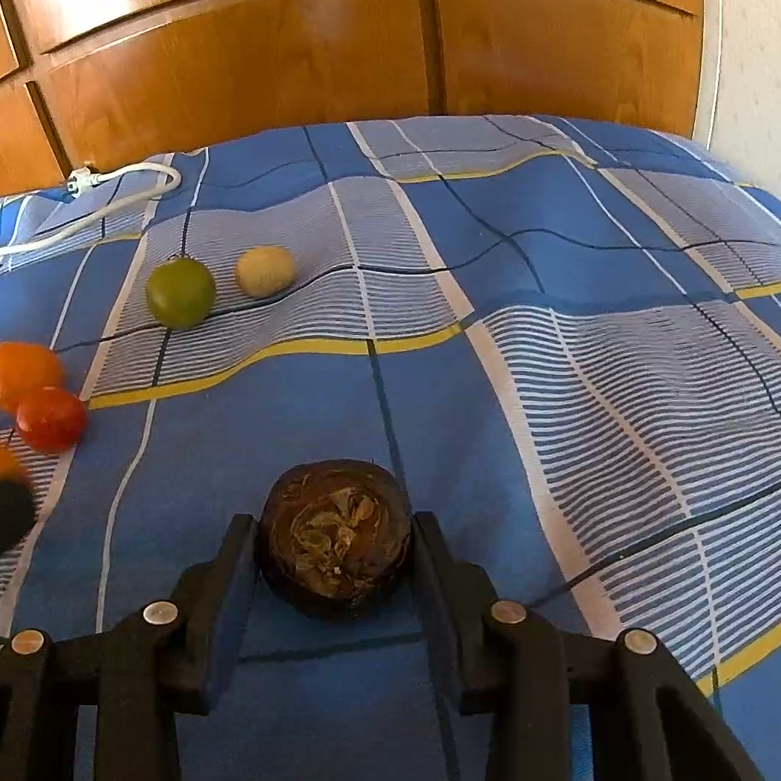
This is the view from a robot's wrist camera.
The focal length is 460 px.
Operator: Which direction in the image, down or up, should the red tomato located at (50, 416) be moved toward the green fruit located at (178, 292)?
Robot: up
Operator: Keeping the green fruit located at (178, 292) where it is, which way must the dark brown fruit located at (335, 530) be moved to reach it, right or left?
Robot: left
Operator: Against the red tomato located at (50, 416) as a reference, what is the depth of the dark brown fruit located at (335, 530) relative to the camera? Answer farther or closer.
Robot: closer
Operator: Depth from the camera, the green fruit located at (178, 292) as reference: is the dark brown fruit located at (335, 530) farther or closer?
Robot: closer
Operator: Looking at this image, is the dark brown fruit located at (335, 530) too wide for a gripper whose fingers open to 0.07 meters?
Robot: no
